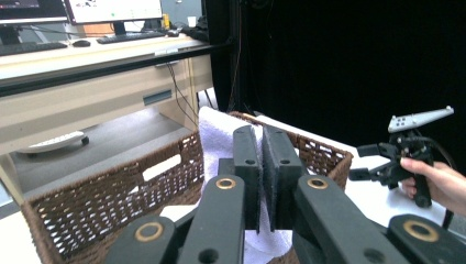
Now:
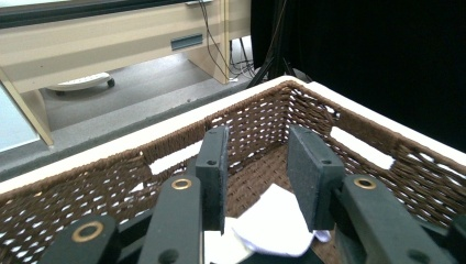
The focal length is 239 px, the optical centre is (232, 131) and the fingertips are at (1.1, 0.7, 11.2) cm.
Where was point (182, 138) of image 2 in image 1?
[164, 152]
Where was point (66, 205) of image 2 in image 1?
[88, 200]
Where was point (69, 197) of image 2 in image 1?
[90, 195]
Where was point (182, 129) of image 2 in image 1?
[163, 146]
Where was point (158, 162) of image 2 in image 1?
[148, 170]
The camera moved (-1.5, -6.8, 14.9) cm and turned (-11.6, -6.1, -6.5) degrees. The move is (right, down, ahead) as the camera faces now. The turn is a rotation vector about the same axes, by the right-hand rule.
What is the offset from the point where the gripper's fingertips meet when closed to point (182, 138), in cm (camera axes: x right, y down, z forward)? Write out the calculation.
In image 1: (164, 152)
Lens distortion: small
With the camera's turn undone = (164, 152) rotated by (11.6, 6.1, 6.5) degrees = (191, 97)
Parallax in y = 97 - 138 = -41 px
Pixels from centre = 97 - 131 = -34 px
Depth = (focal length * move down - pixels from centre * move ahead) / parallax = (239 * (-6.8) - (-34) * 14.9) / (-41) = (-1625.2 - (-506.6)) / (-41) = -1118.6 / (-41) = 27.3 cm
Right of the camera = (x - centre x) * depth / focal length = (182 - 232) * 27.3 / 239 = -5.7 cm
Down from the camera = (y - centre y) * depth / focal length = (138 - 131) * 27.3 / 239 = 0.8 cm
Offset = (right, down, depth) - fingertips = (-5.7, 0.8, 27.3) - (1.1, 0.7, 11.2) = (-6.8, 0.1, 16.1) cm
Between the fingers? no
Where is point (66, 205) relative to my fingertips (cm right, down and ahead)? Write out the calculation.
In image 1: (88, 200)
Lens distortion: small
With the camera's turn undone = (88, 200) rotated by (11.6, 6.1, 6.5) degrees = (121, 134)
Parallax in y = 134 - 205 = -71 px
Pixels from centre = 134 - 131 = 3 px
Depth = (focal length * move down - pixels from centre * move ahead) / parallax = (239 * (-6.8) - 3 * 14.9) / (-71) = (-1625.2 - 44.7) / (-71) = -1669.9 / (-71) = 23.5 cm
Right of the camera ~ -16.5 cm
Down from the camera ~ 7.3 cm
Offset = (right, down, depth) - fingertips = (-16.5, 7.3, 23.5) - (1.1, 0.7, 11.2) = (-17.6, 6.6, 12.3) cm
Between the fingers? no
